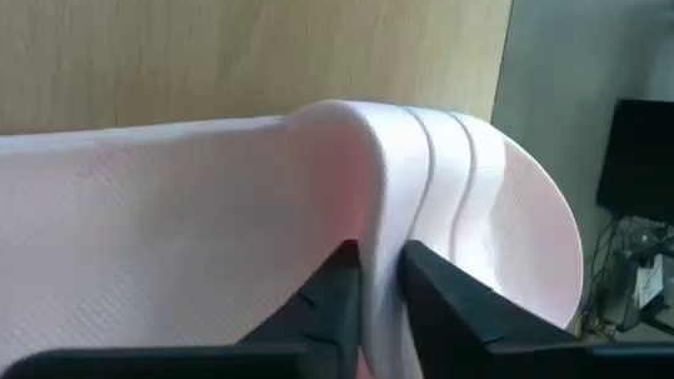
Which is nearer to the camera, would you say: the surface at (600,280) or the strap at (379,203)? Answer: The strap at (379,203)
How far away does the surface at (473,312) sit from the point where this was shot (inches)? Answer: 2.6 inches
Tell me which of the surface at (545,46) and the surface at (633,228) is more distant from the lens. Answer: The surface at (633,228)
What's the depth of the surface at (205,1) in this frame (inches)? Answer: 4.1 inches
Give me the direct distance from the strap at (379,203) to the surface at (633,228). [inches] Answer: 114.8 inches
